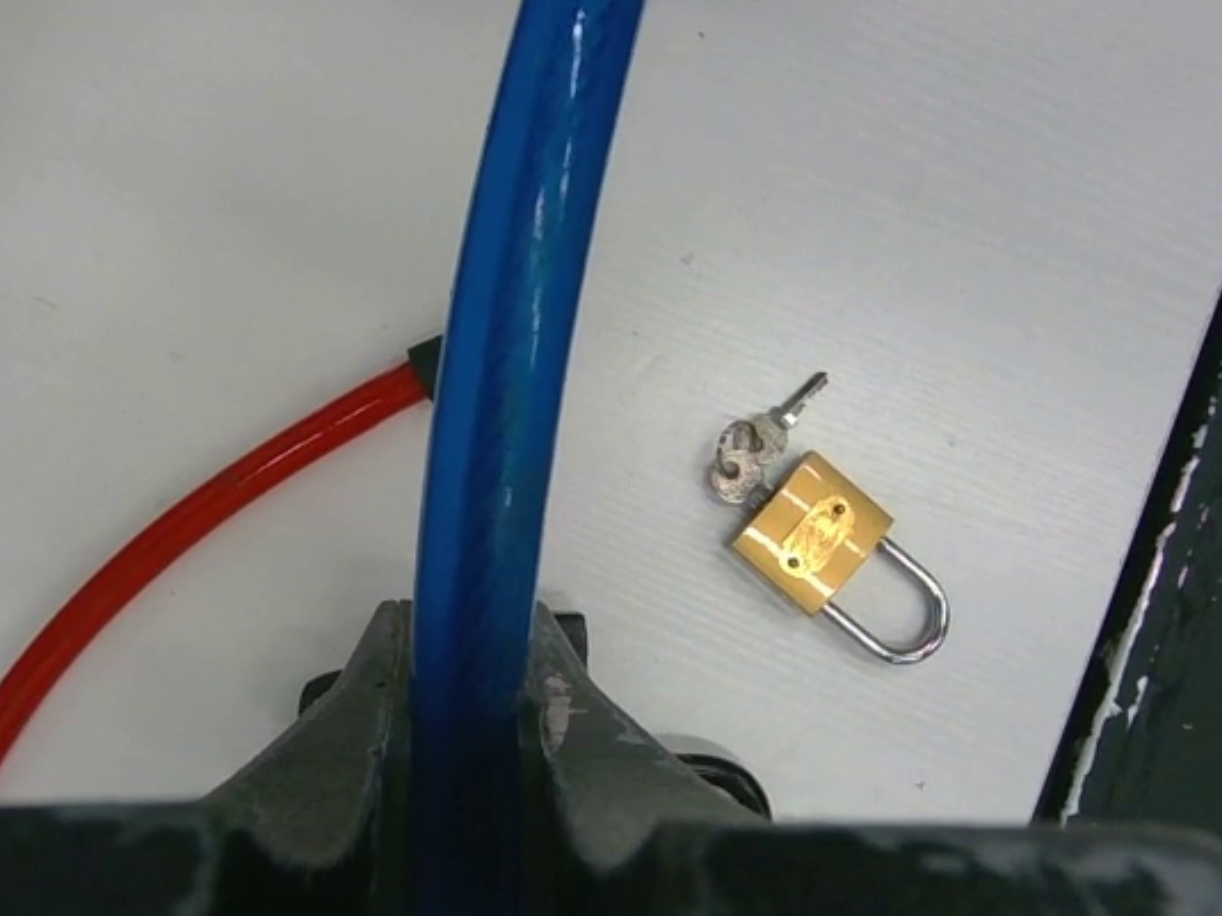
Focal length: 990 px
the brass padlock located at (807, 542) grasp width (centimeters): 3.2
